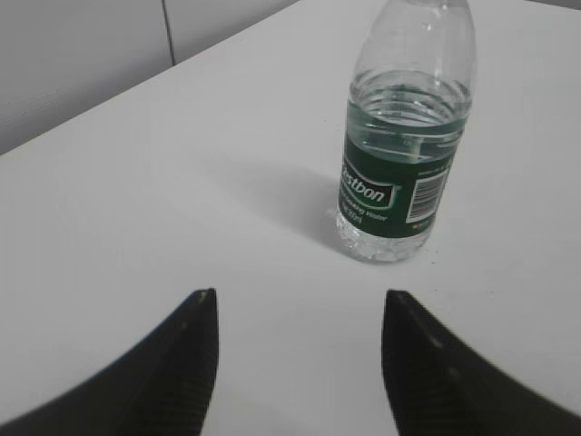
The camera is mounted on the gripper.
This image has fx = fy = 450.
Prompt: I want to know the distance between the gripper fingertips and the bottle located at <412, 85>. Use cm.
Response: About 12.9 cm straight-line.

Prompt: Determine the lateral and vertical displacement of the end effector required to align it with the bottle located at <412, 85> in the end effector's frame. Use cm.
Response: Move the gripper 5.2 cm to the right and 5.0 cm up.

